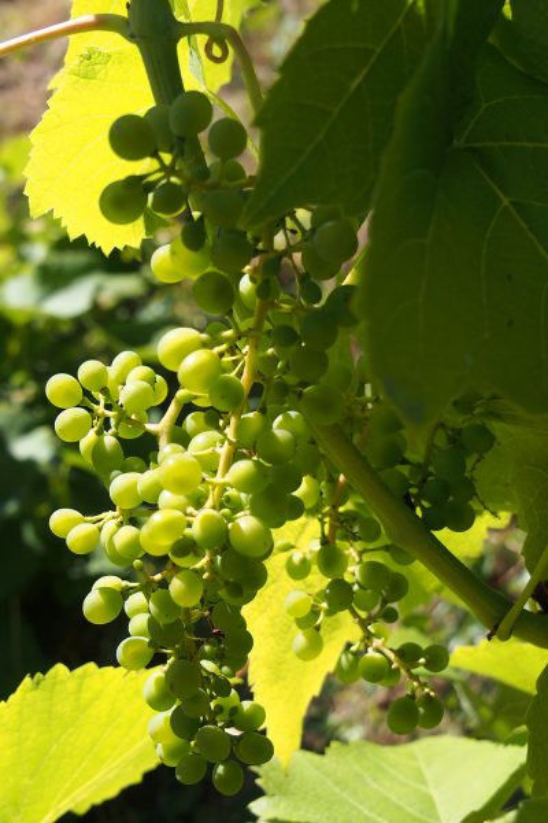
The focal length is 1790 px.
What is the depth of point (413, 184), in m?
0.353
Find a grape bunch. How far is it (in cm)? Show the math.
Position in the image: (244, 454)
Edges: (206, 98), (271, 750)
Size in pixels = √((271 − 206)² + (750 − 98)²) = 655 px
Actual size ≈ 14.6 cm
Depth = focal length × actual size / size in pixels = 1790 × 14.6 / 655 = 39.9 cm
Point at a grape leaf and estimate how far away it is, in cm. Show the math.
Position in the image: (391, 783)
Edges: (251, 805), (522, 772)
Size in pixels = √((522 − 251)² + (805 − 772)²) = 273 px
Actual size ≈ 9.0 cm
Depth = focal length × actual size / size in pixels = 1790 × 9.0 / 273 = 59.0 cm
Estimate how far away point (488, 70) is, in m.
0.400
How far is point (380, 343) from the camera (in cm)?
33.7
